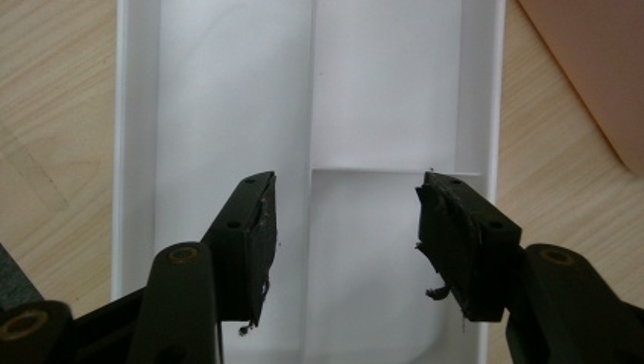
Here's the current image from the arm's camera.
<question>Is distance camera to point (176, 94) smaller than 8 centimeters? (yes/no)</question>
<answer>no</answer>
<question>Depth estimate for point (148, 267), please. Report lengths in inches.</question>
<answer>6.1 inches</answer>
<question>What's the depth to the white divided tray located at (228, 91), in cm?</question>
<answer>15.9 centimeters</answer>
